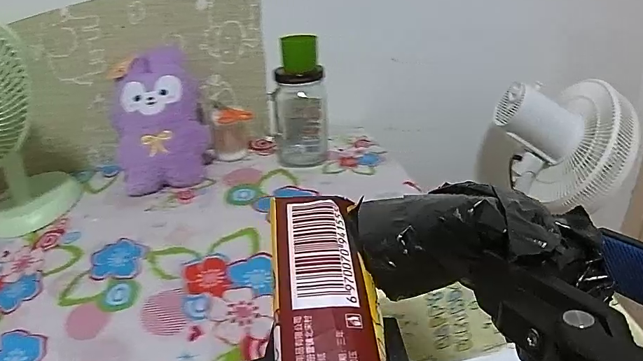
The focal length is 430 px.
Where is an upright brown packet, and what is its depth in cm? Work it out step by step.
Location: (332, 343)
Opposite edges: (280, 345), (379, 336)
Size in the image = √((379 - 280)² + (345 - 336)²) = 99 px
Physical size ≈ 2.0 cm
Distance from the camera = focal length · physical size / size in the image = 430 · 2.0 / 99 = 8.7 cm
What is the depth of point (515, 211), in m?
0.118
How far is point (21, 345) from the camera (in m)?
0.331
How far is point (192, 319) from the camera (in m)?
0.373
